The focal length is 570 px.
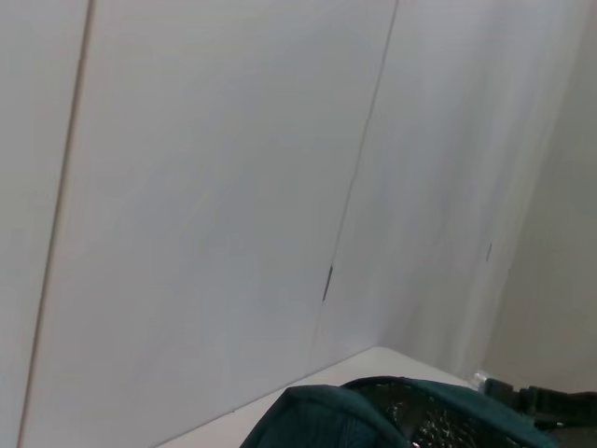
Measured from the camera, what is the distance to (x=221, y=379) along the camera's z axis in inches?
21.48

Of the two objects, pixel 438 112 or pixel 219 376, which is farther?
pixel 438 112

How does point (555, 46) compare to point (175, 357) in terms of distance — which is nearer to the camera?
point (175, 357)

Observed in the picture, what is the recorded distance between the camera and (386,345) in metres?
0.918

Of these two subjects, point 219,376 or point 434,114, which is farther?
point 434,114

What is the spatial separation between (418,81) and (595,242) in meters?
1.052

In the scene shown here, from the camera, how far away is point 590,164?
152.8 centimetres

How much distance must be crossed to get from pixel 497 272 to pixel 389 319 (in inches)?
27.26

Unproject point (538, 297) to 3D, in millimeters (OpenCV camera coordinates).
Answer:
(687, 196, 1599)

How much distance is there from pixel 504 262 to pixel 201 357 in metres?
1.196

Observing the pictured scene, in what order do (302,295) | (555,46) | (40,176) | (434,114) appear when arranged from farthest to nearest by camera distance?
(555,46) > (434,114) > (302,295) > (40,176)

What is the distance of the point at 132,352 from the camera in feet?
1.415

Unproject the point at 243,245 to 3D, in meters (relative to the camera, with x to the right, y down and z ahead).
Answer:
(-0.044, 0.016, 0.510)

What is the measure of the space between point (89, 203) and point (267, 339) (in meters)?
0.290

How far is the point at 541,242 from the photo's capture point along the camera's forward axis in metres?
1.594

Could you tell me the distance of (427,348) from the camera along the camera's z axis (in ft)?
3.673

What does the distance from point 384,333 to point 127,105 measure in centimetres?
63.5

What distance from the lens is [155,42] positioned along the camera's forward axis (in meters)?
0.366

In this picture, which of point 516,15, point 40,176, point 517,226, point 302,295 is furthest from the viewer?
point 517,226

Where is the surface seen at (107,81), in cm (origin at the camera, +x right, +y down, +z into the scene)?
(-11.1, -8.7, 34.4)

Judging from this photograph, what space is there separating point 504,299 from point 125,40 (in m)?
1.515

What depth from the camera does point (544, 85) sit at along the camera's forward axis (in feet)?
4.240

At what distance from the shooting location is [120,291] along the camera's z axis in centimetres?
40.3
